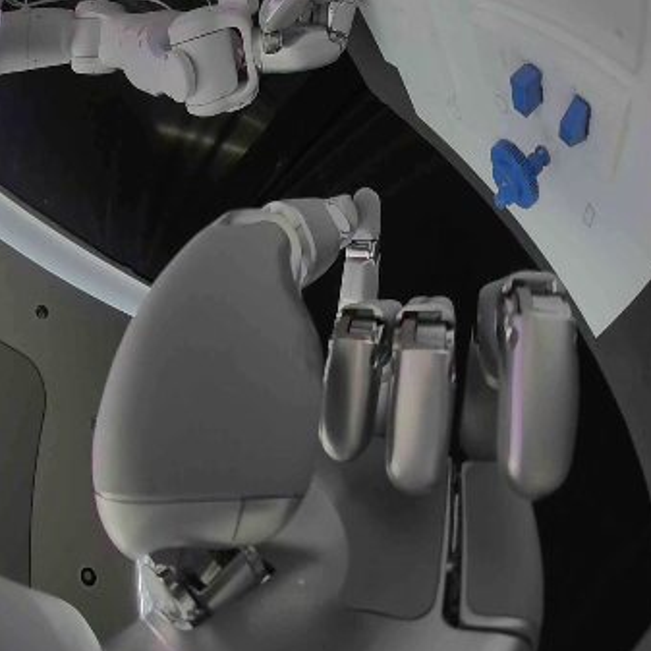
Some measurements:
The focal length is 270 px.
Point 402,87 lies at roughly 14 inches from the camera.
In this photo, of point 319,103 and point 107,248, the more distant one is point 107,248.
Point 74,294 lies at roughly 44 inches from the camera.
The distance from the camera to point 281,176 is 45 inches.
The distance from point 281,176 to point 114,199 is 34 inches.
